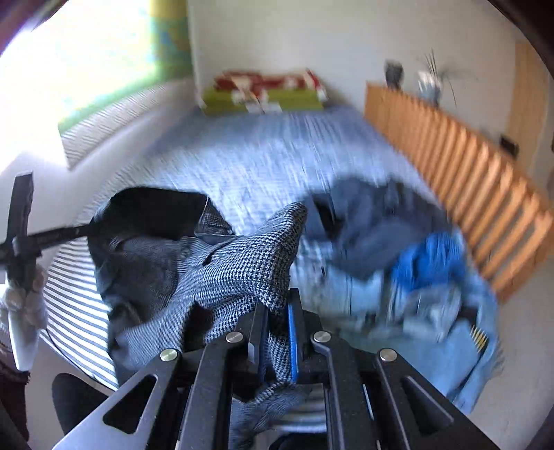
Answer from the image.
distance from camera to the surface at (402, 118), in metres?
0.853 metres
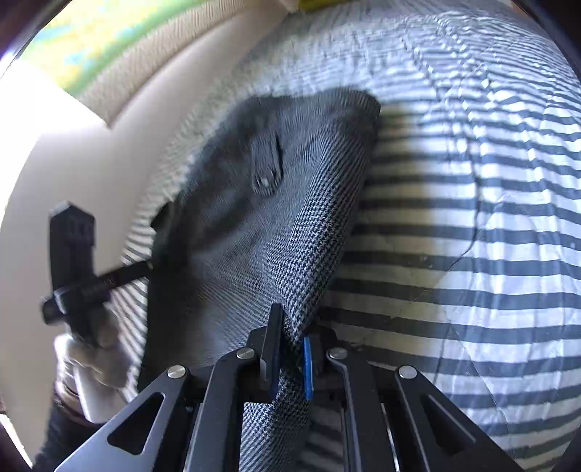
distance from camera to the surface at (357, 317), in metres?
0.132 metres
